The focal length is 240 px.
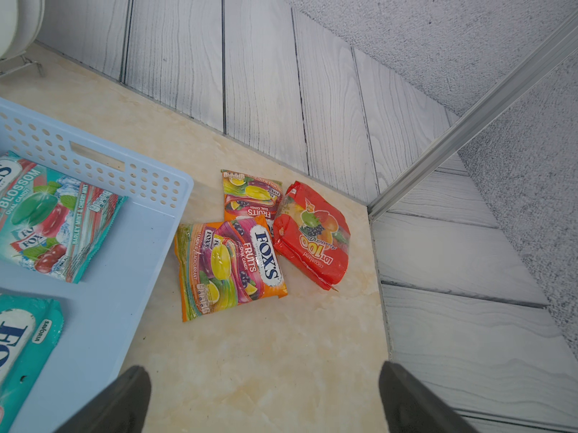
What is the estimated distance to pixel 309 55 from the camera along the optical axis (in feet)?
1.52

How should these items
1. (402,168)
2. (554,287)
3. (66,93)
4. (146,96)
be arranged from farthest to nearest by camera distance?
(402,168), (146,96), (66,93), (554,287)

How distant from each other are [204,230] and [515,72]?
578 mm

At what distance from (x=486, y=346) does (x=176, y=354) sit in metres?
0.43

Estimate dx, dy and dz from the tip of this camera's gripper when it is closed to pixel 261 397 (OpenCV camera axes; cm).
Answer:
(-2.7, 15.8, 20.2)

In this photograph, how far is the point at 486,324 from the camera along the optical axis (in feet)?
1.26

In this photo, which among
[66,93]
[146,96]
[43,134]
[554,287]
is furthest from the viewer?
[146,96]

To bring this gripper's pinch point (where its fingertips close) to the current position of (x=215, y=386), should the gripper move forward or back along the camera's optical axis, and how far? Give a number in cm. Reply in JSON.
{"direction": "forward", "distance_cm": 18.5}

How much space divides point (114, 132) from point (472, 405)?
27.00 inches

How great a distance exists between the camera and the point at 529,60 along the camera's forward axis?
453mm

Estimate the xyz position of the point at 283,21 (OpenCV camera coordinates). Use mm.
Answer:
(-12, -307, 432)

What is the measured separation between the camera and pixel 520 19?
0.43 metres

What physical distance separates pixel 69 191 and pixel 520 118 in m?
0.71

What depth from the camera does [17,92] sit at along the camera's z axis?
0.36 m

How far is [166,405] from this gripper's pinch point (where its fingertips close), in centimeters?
24.1

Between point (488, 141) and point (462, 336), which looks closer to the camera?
point (462, 336)

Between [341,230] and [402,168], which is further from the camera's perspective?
[402,168]

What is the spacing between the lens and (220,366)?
29.1 centimetres

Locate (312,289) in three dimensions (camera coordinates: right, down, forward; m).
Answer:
(0.039, 0.121, 0.426)

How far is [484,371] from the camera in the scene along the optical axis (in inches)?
14.26

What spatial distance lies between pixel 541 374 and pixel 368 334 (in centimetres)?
20.5

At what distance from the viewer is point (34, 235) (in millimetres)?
251

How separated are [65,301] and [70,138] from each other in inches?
7.38

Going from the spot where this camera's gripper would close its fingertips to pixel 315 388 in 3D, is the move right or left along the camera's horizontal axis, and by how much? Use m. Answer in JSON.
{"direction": "right", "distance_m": 0.045}

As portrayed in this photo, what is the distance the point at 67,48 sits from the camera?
0.45m

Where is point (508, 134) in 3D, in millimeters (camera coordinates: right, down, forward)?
(379, -132, 471)

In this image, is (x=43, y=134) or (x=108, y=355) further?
(x=43, y=134)
